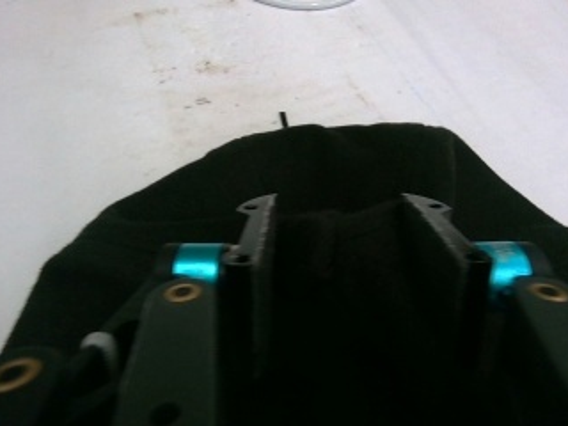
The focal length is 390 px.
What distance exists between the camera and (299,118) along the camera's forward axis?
23.3 cm

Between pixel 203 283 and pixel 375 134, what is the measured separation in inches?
4.76

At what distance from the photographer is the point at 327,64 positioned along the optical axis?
261 millimetres

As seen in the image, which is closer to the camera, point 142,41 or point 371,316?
point 371,316

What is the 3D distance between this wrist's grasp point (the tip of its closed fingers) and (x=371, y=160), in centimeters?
6.0

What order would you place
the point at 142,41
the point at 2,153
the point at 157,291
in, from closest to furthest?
the point at 157,291 → the point at 2,153 → the point at 142,41

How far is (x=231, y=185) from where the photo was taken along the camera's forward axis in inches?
5.96

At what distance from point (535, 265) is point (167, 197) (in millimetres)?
118

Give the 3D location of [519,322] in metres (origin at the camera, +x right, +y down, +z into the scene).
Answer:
(0.038, 0.018, 0.061)

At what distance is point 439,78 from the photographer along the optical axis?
262mm

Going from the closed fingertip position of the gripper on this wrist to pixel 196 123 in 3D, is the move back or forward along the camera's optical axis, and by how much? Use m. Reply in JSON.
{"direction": "forward", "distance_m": 0.114}

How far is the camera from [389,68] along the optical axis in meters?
0.263

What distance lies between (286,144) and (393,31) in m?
0.182

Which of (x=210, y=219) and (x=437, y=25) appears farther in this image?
(x=437, y=25)

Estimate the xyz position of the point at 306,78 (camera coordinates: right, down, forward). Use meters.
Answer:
(0.015, -0.088, 0.251)

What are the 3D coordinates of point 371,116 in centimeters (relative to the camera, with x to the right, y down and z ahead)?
(5.5, -6.0, 23.9)

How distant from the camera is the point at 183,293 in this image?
0.223 ft

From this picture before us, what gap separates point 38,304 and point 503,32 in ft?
1.145

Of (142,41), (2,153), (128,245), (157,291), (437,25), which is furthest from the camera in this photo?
(437,25)

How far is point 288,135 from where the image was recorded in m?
0.166

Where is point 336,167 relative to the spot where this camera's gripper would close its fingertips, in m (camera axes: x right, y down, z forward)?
(0.008, -0.025, 0.046)

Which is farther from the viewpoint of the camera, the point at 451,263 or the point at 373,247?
the point at 373,247

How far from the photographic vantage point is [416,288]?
0.090 meters

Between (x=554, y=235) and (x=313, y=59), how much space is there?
0.616 feet

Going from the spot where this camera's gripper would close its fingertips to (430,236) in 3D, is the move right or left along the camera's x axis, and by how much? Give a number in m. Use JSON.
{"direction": "right", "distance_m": 0.020}

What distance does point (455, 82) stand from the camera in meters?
0.261

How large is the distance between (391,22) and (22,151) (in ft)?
0.861
